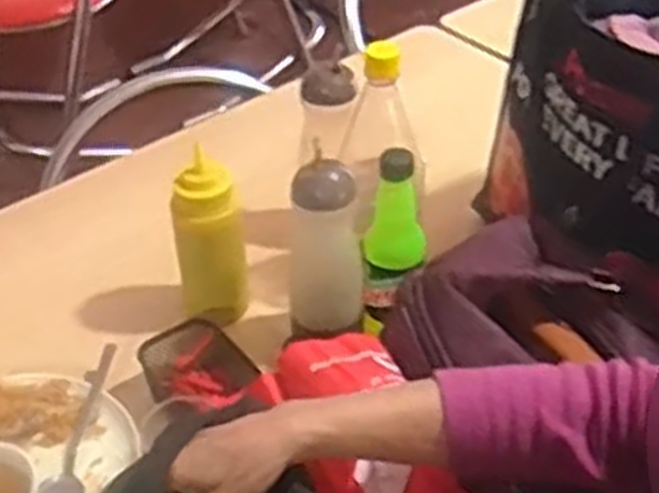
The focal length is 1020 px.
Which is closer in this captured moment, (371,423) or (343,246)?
(371,423)

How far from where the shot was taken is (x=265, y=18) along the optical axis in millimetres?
2792

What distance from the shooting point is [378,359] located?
2.707ft

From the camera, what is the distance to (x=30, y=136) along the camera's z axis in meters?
2.415

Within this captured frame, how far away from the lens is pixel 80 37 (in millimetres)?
2125

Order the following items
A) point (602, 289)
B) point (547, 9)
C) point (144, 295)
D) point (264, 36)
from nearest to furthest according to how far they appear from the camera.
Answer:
1. point (602, 289)
2. point (547, 9)
3. point (144, 295)
4. point (264, 36)

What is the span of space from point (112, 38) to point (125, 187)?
1628 mm

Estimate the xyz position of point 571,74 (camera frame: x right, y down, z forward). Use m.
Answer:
(0.201, -0.143, 0.900)

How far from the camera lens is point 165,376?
94.0 cm

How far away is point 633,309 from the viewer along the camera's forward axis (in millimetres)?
829

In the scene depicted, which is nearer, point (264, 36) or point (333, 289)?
point (333, 289)

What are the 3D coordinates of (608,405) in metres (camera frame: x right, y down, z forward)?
(0.178, 0.103, 0.677)

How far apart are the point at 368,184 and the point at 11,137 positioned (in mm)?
1658

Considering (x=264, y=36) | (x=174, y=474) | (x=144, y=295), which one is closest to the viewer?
(x=174, y=474)

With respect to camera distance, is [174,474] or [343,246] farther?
[343,246]

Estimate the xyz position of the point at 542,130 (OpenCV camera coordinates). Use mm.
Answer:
(185, -101, 934)

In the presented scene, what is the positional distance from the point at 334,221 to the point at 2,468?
37.0 centimetres

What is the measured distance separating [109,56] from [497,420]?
2.248 meters

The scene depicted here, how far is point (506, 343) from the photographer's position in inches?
31.90

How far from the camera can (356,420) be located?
2.149 feet

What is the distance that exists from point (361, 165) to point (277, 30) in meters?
1.913

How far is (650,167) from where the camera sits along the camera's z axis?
33.63 inches

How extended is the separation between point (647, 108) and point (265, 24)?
2.058 meters
